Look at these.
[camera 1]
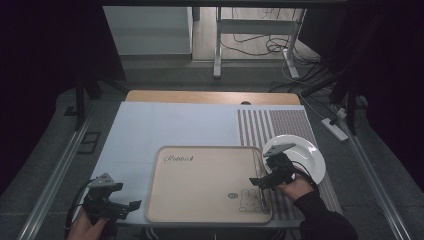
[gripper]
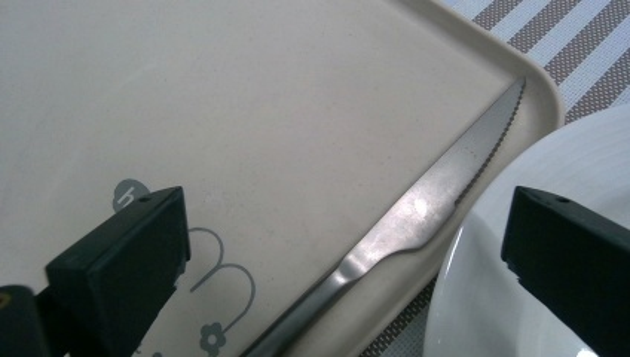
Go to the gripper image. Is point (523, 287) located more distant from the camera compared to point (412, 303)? no
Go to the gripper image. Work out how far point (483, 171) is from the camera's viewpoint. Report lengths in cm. about 14.5 centimetres
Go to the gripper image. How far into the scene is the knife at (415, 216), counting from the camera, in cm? about 13.9 centimetres
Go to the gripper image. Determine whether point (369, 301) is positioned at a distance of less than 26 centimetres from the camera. yes
